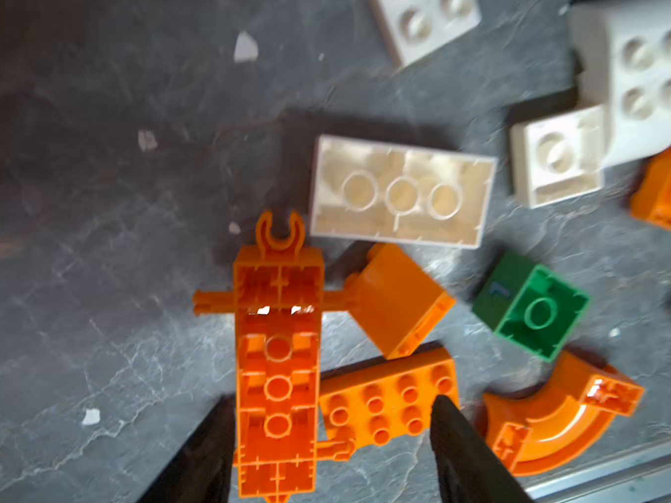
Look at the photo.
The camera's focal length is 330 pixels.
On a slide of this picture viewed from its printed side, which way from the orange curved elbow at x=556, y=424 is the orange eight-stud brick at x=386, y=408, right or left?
left
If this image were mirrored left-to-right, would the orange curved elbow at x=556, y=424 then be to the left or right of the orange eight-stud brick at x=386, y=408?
left
